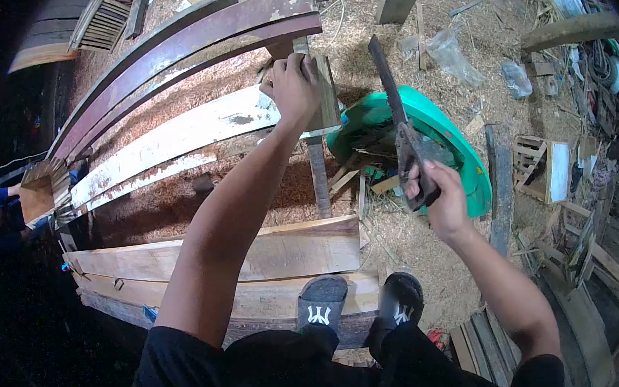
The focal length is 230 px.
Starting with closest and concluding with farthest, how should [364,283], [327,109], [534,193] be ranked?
[327,109], [364,283], [534,193]

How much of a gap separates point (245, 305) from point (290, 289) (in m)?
0.162

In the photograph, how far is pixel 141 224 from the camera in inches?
42.69

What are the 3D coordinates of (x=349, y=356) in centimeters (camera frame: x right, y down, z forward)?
(23.5, 102.9, 114.8)

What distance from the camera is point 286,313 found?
22.00 inches

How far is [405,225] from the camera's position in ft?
3.306

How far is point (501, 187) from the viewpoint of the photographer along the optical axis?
2.696 ft

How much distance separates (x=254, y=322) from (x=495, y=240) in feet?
3.968

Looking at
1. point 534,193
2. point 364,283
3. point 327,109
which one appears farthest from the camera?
point 534,193

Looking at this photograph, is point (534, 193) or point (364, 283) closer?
point (364, 283)

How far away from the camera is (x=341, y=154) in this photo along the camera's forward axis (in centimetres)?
82.1

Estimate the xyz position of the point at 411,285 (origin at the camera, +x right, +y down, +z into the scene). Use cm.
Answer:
(25.1, 22.8, 49.3)

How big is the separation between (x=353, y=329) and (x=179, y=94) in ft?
3.868

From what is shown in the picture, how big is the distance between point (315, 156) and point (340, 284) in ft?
0.966

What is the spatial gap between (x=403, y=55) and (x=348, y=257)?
2.890 feet

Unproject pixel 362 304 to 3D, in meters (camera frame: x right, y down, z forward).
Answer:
(0.134, 0.288, 0.524)

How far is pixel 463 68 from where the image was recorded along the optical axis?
739 mm

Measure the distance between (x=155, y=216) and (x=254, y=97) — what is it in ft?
3.294

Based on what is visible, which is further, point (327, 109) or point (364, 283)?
point (364, 283)

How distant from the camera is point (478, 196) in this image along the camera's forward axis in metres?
0.706

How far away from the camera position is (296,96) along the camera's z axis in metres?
0.351

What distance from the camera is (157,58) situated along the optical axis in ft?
1.313
